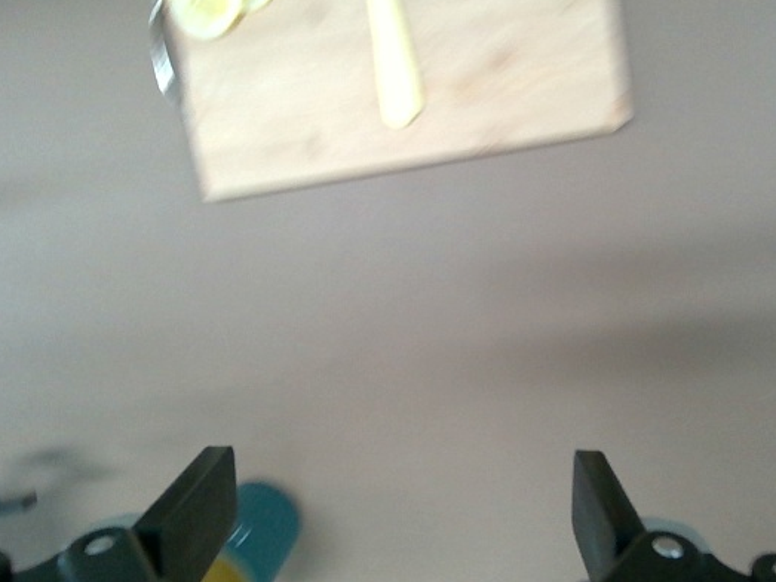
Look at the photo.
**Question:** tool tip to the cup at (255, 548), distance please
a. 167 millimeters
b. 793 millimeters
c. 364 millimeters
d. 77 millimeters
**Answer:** c. 364 millimeters

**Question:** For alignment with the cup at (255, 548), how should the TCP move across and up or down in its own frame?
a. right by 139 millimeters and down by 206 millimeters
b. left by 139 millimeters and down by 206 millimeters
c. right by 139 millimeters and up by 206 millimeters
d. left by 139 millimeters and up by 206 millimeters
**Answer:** b. left by 139 millimeters and down by 206 millimeters

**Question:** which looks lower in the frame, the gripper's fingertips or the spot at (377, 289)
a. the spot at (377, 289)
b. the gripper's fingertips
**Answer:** b. the gripper's fingertips

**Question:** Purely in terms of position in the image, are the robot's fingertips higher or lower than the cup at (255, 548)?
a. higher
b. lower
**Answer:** a. higher

